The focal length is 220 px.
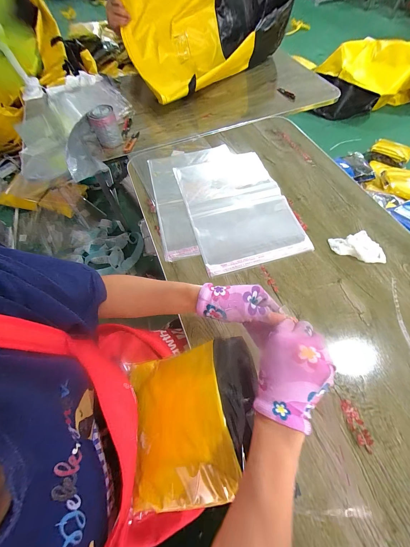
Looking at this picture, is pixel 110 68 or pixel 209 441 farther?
pixel 110 68

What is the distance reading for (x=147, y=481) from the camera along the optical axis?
0.322 metres

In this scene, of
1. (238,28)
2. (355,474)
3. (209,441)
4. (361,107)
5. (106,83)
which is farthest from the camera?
(361,107)

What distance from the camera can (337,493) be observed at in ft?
1.071

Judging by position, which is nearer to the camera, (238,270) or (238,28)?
(238,270)

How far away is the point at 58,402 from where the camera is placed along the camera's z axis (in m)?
0.226

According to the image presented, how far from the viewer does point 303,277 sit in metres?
0.495

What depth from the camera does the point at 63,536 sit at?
17.5cm

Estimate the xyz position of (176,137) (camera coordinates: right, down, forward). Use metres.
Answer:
(-0.102, -0.483, 0.772)

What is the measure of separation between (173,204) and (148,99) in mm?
534

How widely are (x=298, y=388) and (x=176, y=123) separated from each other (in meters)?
0.895

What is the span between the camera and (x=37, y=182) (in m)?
0.713

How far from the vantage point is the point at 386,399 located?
0.379 m

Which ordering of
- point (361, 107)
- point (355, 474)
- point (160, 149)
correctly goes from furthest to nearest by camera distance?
point (361, 107)
point (160, 149)
point (355, 474)

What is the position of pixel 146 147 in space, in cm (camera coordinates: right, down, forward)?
(-20.1, -43.0, 74.4)

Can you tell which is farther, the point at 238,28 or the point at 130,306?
the point at 238,28

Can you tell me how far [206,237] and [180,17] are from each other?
1.014 metres

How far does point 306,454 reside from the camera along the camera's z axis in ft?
1.152

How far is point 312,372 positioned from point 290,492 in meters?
0.114

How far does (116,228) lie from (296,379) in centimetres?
112.7

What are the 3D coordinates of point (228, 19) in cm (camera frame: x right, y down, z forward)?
(11.0, -117.3, 100.7)

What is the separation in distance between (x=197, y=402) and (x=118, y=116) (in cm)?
95.5

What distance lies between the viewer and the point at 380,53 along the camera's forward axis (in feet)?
4.904
